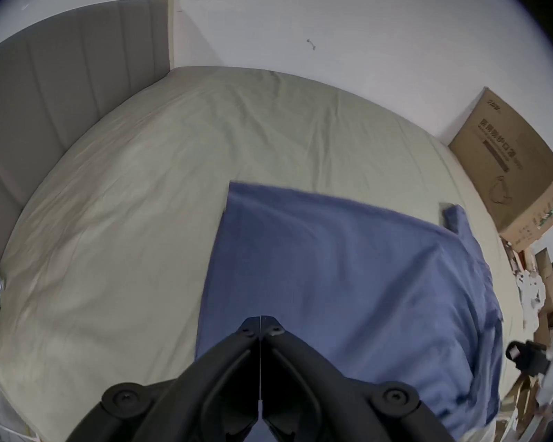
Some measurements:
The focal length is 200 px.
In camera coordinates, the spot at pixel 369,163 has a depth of thirty-seven centimetres.
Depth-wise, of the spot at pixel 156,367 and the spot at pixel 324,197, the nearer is the spot at pixel 156,367.
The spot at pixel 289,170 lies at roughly thirty centimetres from the camera.
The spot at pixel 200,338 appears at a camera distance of fifteen centimetres.
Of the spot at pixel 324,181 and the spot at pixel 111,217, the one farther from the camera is the spot at pixel 324,181.
